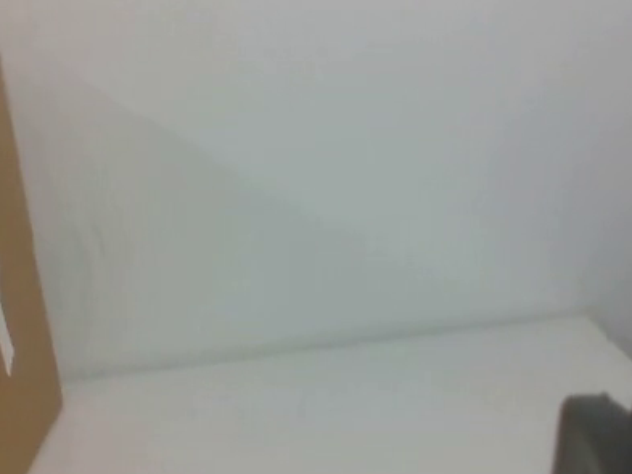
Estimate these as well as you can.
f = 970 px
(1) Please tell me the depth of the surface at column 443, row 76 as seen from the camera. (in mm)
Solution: 758 mm
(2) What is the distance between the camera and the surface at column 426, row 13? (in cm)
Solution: 73.8 cm
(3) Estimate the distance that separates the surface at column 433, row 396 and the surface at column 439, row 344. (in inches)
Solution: 3.5 in
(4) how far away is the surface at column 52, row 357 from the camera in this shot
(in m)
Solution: 0.767 m
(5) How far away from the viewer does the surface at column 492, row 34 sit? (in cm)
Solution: 75.0 cm
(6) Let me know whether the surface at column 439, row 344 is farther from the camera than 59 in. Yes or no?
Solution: no
